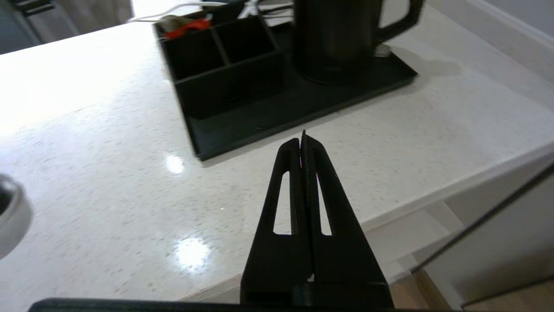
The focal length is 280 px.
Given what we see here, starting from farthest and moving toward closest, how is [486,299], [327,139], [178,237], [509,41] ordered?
[486,299]
[509,41]
[327,139]
[178,237]

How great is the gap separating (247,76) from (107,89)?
0.25 m

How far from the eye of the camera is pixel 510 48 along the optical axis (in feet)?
1.52

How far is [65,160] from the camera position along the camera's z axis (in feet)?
1.28

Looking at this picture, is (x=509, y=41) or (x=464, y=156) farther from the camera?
(x=509, y=41)

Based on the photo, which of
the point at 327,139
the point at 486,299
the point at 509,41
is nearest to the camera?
the point at 327,139

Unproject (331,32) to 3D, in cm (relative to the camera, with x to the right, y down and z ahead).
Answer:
(7.4, -17.3, 38.5)

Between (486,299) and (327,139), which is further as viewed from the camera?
(486,299)

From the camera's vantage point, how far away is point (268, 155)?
1.244 ft

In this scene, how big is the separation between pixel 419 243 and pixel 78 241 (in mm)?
709

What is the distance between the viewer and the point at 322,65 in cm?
42.9

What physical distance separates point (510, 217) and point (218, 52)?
701 millimetres

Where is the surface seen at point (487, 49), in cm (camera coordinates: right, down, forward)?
(37.2, -19.2, 48.8)

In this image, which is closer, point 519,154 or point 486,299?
point 519,154

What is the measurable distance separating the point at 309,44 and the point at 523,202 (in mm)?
550

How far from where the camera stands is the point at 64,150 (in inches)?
15.80

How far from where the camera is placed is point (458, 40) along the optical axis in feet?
1.68

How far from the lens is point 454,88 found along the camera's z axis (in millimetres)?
436

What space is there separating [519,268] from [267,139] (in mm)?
678

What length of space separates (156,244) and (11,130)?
1.090 ft

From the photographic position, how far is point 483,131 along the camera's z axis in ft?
1.25

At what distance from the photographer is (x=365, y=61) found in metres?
0.44

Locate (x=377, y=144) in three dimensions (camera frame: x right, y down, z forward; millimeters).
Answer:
(135, -17, 381)
